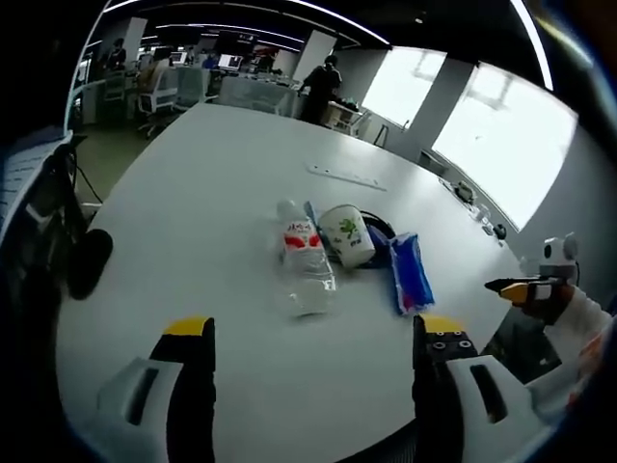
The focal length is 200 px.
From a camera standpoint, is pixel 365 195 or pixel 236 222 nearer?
pixel 236 222

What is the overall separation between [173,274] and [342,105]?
379.2cm

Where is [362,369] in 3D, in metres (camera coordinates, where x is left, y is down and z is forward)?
(-0.059, 0.173, 0.202)

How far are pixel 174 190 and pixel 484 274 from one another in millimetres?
934

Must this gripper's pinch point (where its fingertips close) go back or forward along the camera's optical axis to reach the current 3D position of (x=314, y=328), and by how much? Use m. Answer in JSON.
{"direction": "forward", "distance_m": 0.103}

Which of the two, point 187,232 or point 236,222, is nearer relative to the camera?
point 187,232

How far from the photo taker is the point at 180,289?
0.636ft

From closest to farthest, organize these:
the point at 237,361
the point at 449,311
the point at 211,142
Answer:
the point at 237,361, the point at 449,311, the point at 211,142

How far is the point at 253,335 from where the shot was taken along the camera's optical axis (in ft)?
0.64

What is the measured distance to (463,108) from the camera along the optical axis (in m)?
1.93

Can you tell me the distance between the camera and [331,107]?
10.301ft

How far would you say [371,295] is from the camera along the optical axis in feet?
0.98

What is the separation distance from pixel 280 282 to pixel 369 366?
0.16m

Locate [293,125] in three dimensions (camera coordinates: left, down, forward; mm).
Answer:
(95, -472, 844)

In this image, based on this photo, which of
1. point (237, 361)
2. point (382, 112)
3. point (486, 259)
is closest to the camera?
point (237, 361)

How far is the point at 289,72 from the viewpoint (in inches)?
171.73

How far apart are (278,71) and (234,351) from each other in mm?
5746

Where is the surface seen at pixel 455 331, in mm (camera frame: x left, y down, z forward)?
(-65, 47, 68)

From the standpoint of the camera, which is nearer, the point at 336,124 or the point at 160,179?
the point at 160,179

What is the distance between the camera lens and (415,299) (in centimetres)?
29.4

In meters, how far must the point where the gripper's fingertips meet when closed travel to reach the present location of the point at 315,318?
0.13

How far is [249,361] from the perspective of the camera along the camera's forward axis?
17.1 cm

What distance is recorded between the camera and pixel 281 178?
45.0 cm

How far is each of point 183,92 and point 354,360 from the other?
101.95 inches

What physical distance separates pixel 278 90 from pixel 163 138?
0.77 meters

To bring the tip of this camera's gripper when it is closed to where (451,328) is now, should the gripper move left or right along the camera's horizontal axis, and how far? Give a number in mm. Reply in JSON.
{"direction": "right", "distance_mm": 67}

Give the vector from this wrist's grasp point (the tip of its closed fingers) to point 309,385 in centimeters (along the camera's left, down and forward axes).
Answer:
(0.2, 11.7, 4.7)
